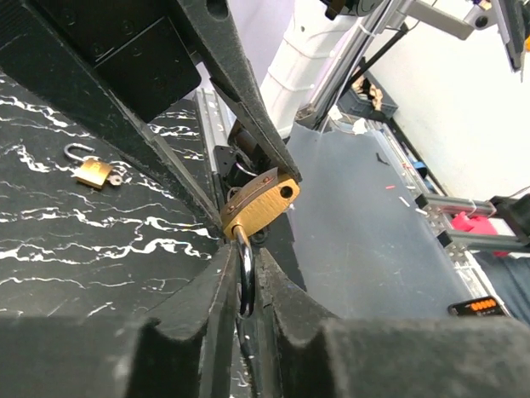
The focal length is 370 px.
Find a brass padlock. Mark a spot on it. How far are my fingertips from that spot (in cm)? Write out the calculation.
Where the fingertips would meet: pixel (243, 252), depth ~ 14.9 cm
Brass padlock: pixel (94, 170), depth ~ 55.4 cm
Forward = object depth - fingertip depth = 55.4 - 14.9 = 40.5 cm
Right of the fingertips ~ -23.1 cm
Down from the fingertips ~ -7.4 cm
Total distance = sqrt(forward**2 + right**2 + down**2) = sqrt(40.5**2 + (-23.1)**2 + (-7.4)**2) = 47.2 cm
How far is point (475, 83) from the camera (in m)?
2.273
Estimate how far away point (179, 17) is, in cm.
14.4
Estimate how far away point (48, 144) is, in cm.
57.0
